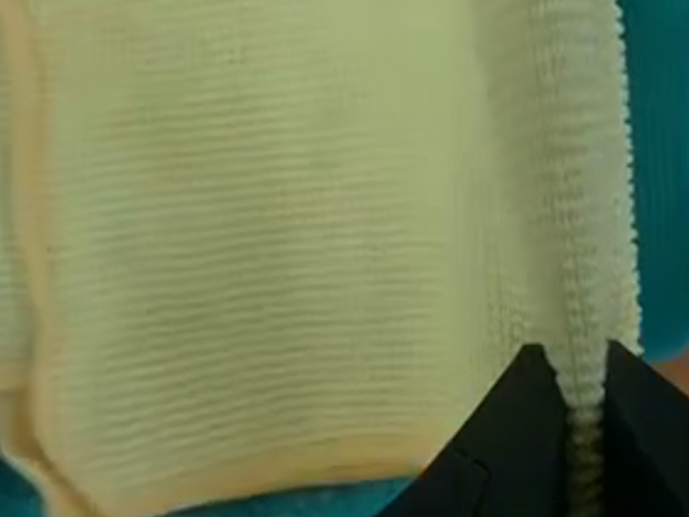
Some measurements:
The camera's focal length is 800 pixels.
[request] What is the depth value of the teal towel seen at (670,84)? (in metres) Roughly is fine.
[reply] 0.15 m.
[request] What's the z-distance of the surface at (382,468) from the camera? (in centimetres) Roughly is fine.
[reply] 14 cm.
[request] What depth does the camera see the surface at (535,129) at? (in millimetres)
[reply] 106 mm.
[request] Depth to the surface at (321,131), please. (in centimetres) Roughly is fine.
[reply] 14 cm.
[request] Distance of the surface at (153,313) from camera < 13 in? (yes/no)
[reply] Yes.
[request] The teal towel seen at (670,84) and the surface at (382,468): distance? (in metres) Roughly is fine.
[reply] 0.09 m.
